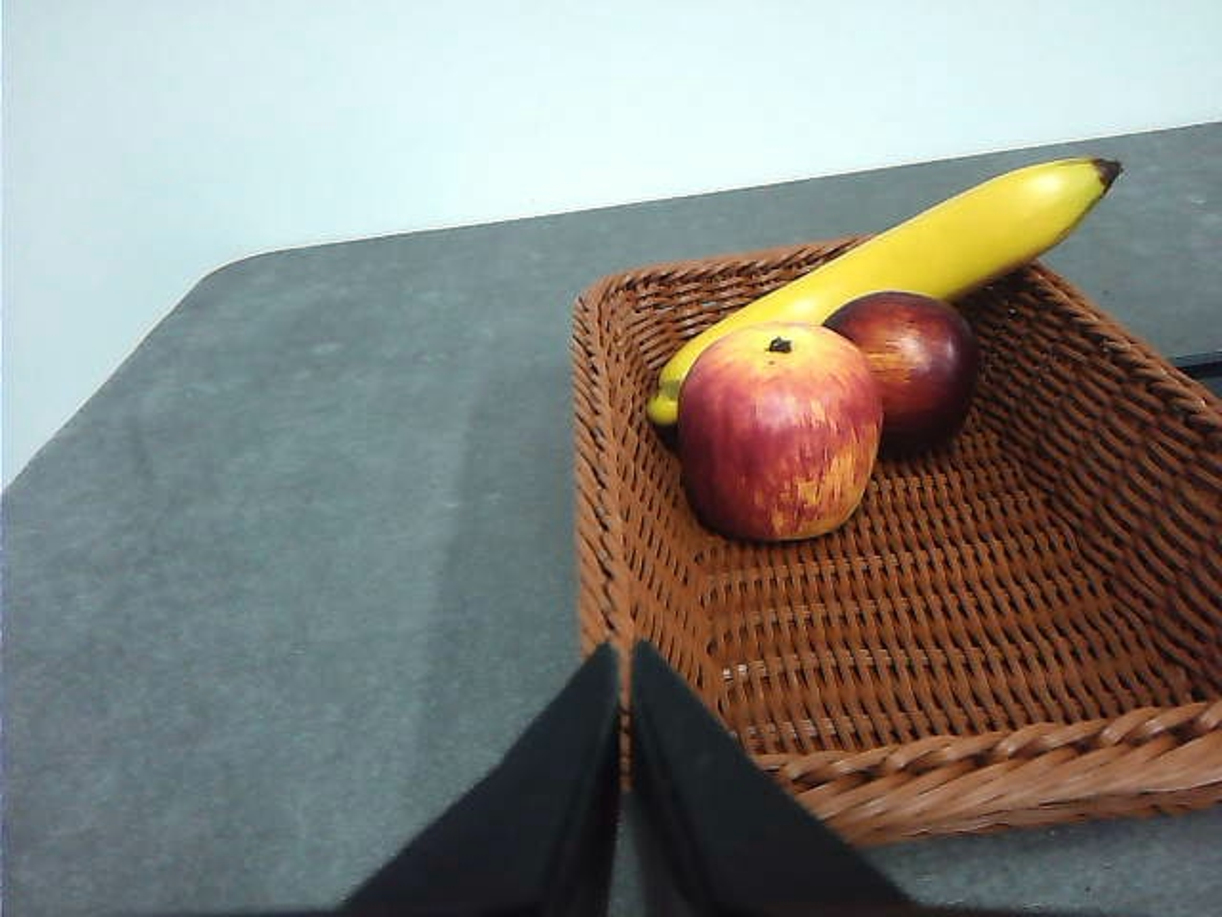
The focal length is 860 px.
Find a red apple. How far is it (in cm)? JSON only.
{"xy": [783, 409], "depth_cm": 27.0}
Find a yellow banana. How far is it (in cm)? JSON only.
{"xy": [986, 230], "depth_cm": 33.6}
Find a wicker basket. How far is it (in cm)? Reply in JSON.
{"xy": [990, 654], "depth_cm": 25.5}
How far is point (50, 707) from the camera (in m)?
0.291
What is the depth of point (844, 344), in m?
0.294
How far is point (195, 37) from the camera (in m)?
0.611
